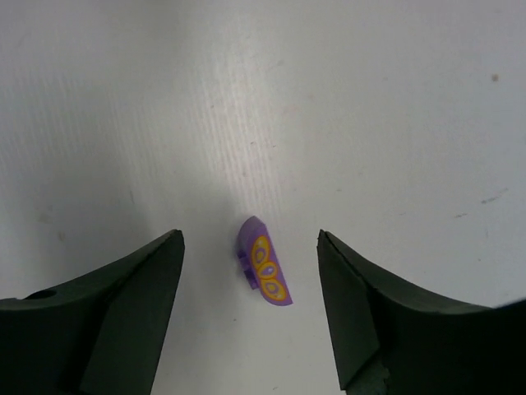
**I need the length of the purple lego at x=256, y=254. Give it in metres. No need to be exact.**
I make the purple lego at x=256, y=254 about 0.06 m.

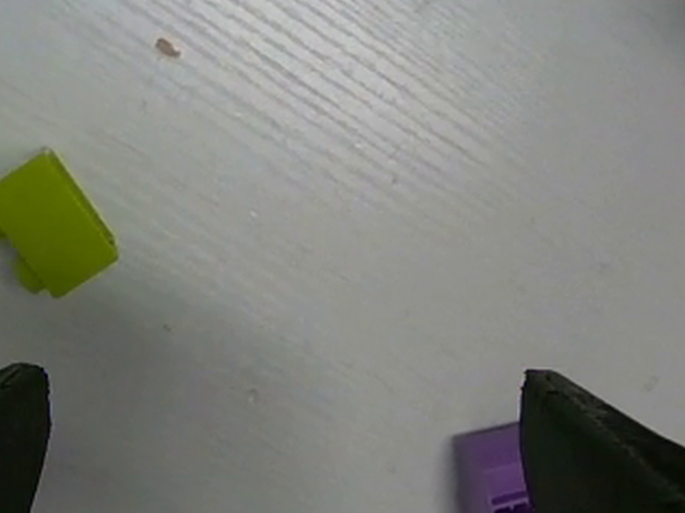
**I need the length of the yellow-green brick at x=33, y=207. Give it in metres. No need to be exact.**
I make the yellow-green brick at x=33, y=207 about 0.03 m.

